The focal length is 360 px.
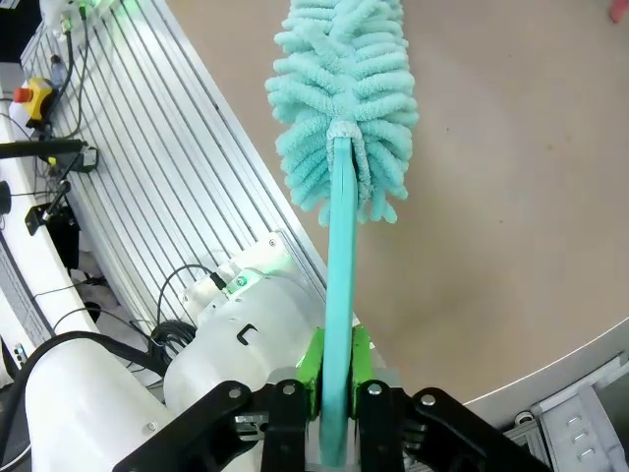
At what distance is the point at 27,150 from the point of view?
0.381 metres

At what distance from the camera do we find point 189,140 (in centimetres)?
54.5

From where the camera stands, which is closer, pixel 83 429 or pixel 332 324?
pixel 332 324

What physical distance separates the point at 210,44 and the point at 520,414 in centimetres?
161.5

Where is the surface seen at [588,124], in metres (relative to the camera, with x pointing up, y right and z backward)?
(0.120, 0.275, -0.264)

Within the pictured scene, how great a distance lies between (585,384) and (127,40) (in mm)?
1880

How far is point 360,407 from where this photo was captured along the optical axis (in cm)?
9.3

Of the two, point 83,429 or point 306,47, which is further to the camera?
point 83,429

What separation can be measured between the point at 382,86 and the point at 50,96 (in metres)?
0.826

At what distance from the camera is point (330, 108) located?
0.419 feet

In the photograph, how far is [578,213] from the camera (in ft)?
0.949

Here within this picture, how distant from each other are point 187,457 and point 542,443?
1.542 meters

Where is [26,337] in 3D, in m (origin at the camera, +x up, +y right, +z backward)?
(-0.254, -0.780, -0.711)

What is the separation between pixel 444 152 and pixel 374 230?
10.5 centimetres

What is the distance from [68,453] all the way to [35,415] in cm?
4.2

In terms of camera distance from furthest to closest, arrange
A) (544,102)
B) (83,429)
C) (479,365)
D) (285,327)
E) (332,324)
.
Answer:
(285,327), (479,365), (544,102), (83,429), (332,324)

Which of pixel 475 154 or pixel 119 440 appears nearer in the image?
pixel 119 440

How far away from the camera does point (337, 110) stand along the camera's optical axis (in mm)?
128

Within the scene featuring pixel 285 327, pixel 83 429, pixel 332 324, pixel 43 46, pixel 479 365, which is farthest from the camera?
pixel 43 46

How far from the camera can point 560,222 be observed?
0.976 ft

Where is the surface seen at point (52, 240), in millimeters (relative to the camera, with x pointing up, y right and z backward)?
(8, -546, -601)

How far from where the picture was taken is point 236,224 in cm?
55.6

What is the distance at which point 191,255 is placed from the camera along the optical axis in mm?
596
